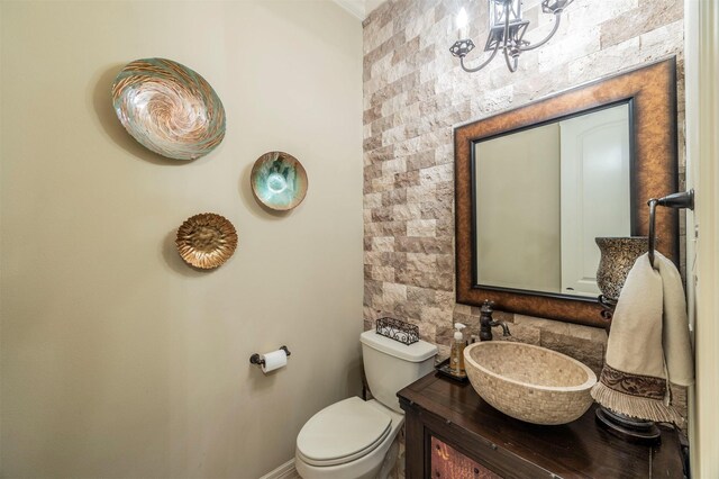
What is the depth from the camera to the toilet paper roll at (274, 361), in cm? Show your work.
Opposite edges: (261, 365), (288, 356)
Actual size across the view: about 15.1 cm
Size in pixels = sqrt((288 - 261)^2 + (365 - 356)^2) = 28 px
Focal length: about 280 px
Distance from the camera = focal length * actual size / size in pixels = 280 * 15.1 / 28 = 151.0 cm
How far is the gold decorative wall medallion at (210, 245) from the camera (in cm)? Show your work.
Opposite edges: (175, 241), (238, 241)
Actual size across the view: about 30.3 cm
Size in pixels = 238 - 175 = 63 px
Distance from the camera = focal length * actual size / size in pixels = 280 * 30.3 / 63 = 134.7 cm
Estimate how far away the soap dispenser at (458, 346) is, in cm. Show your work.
Opposite edges: (459, 322), (456, 377)
Actual size across the view: about 24.4 cm
Size in pixels = sqrt((459 - 456)^2 + (377 - 322)^2) = 55 px
Distance from the camera = focal length * actual size / size in pixels = 280 * 24.4 / 55 = 124.2 cm
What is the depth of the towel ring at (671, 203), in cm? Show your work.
Opposite edges: (653, 198), (653, 268)
Actual size across the view: about 15.7 cm
Size in pixels = 268 - 198 = 70 px
Distance from the camera = focal length * actual size / size in pixels = 280 * 15.7 / 70 = 62.8 cm
